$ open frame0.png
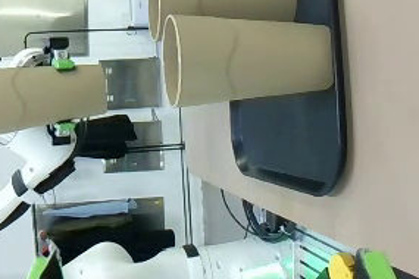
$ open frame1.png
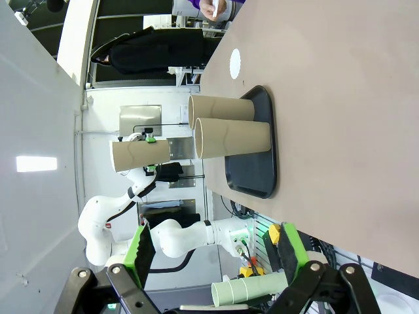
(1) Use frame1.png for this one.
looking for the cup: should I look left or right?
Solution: left
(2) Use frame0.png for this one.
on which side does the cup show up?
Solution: left
